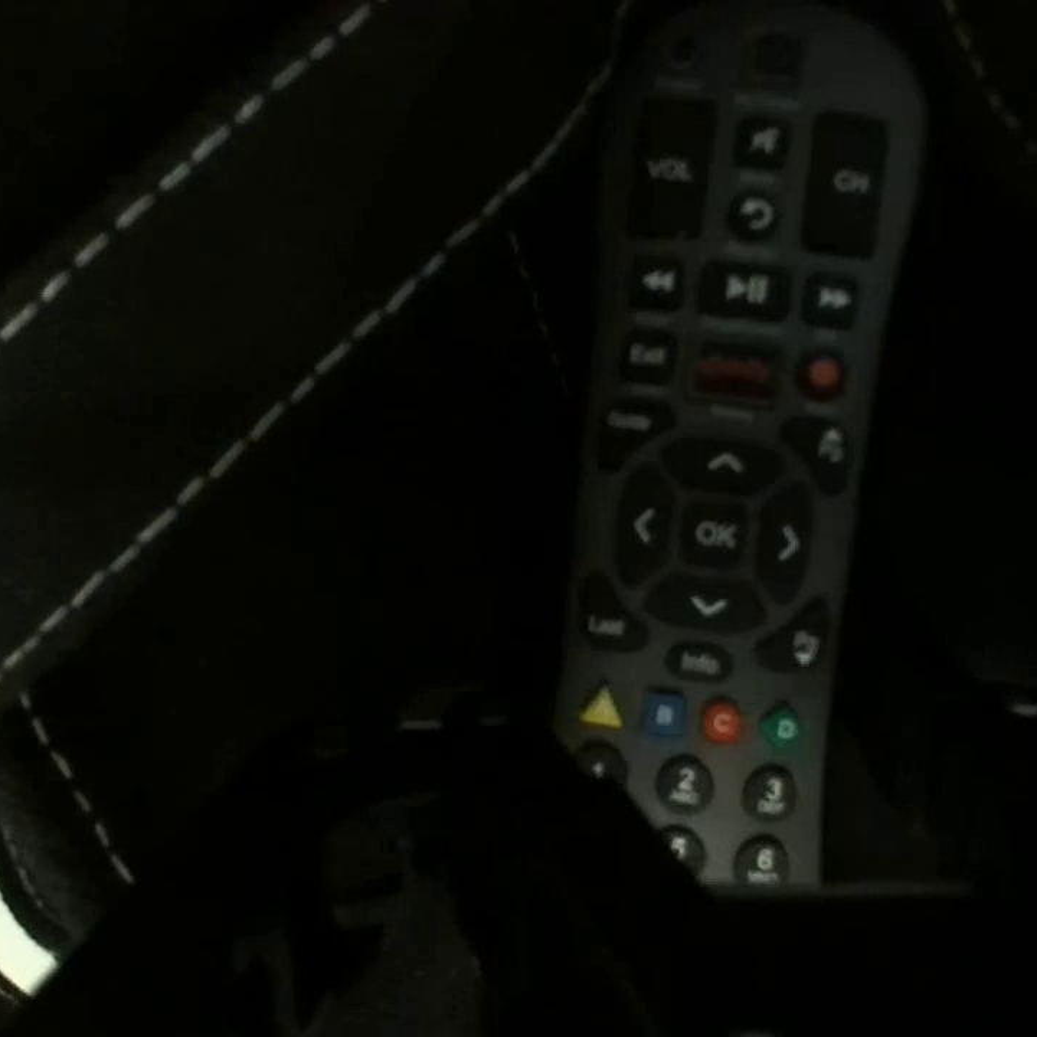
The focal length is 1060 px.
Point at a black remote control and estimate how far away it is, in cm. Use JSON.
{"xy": [769, 120], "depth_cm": 14.6}
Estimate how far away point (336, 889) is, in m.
0.115
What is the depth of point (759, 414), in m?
0.151
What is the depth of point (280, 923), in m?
0.096
